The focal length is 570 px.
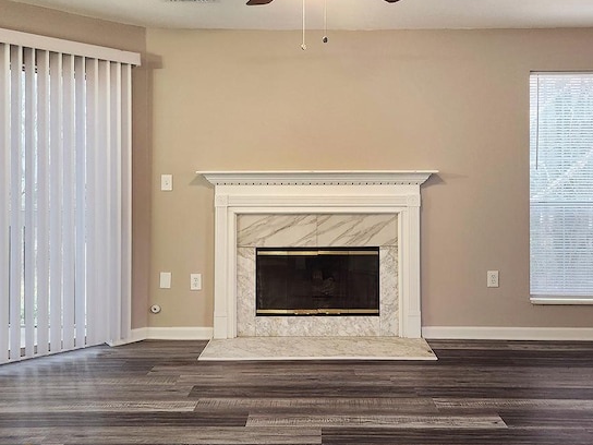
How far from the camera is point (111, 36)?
4013 millimetres

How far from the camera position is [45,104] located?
3674 millimetres

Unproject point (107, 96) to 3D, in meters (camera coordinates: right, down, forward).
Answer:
(-1.30, -0.87, 3.93)

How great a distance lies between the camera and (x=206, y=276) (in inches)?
168

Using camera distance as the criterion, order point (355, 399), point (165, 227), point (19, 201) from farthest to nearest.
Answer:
1. point (165, 227)
2. point (19, 201)
3. point (355, 399)

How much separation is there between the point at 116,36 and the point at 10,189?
51.4 inches

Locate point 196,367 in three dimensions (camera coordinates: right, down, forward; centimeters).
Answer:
(-61, 89, 353)

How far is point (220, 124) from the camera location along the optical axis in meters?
4.21

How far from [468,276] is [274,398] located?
6.31 feet

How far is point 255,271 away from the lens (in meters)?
4.25

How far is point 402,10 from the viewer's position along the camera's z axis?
3719 millimetres

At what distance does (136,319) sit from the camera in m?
4.21

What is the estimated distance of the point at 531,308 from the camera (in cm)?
416

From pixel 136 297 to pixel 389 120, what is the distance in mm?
2270

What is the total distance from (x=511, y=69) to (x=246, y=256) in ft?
7.85

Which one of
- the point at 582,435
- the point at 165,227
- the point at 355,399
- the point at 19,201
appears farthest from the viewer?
the point at 165,227

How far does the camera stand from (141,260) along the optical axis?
4213 mm

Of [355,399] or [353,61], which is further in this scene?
[353,61]

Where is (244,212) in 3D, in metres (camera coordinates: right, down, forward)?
(-0.38, -0.08, 4.18)

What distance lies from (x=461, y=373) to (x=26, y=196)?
288 centimetres

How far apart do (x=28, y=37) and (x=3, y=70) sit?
262 mm

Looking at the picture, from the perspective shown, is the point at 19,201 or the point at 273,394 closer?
the point at 273,394
